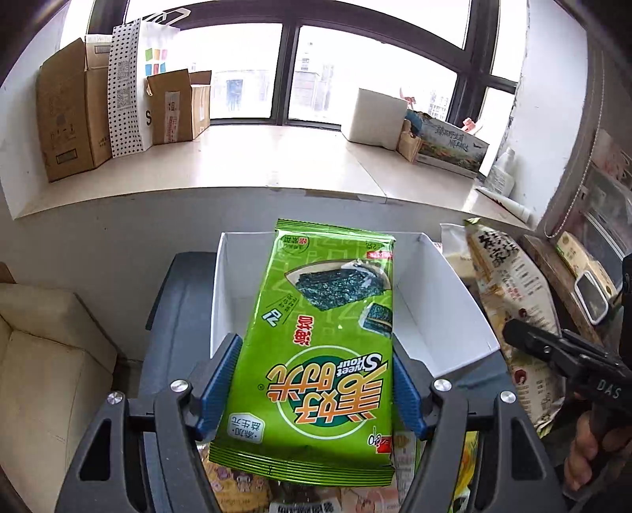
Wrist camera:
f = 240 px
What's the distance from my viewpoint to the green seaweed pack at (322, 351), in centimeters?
about 10.4 centimeters

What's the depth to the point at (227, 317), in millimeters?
about 265 millimeters

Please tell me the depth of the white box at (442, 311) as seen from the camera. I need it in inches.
about 12.0 inches

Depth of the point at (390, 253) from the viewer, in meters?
about 0.135 meters

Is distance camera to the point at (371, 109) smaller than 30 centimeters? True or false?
false

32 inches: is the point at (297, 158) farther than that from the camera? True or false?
false

